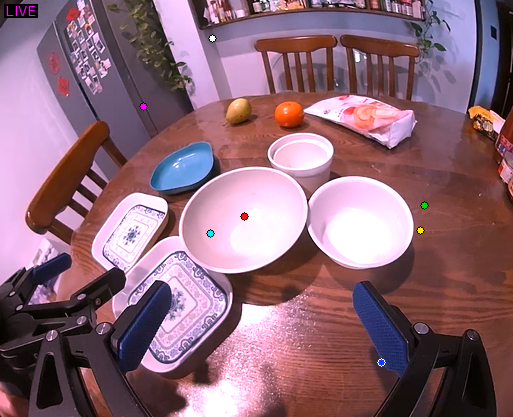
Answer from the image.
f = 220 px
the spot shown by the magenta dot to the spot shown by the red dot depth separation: 754mm.
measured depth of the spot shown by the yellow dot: 219mm.
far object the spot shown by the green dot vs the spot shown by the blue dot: The spot shown by the green dot.
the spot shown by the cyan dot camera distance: 262mm.
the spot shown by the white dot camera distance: 1077mm.
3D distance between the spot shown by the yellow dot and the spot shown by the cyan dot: 270mm.
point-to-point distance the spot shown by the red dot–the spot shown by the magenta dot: 1163mm.
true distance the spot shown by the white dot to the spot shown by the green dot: 1484mm.
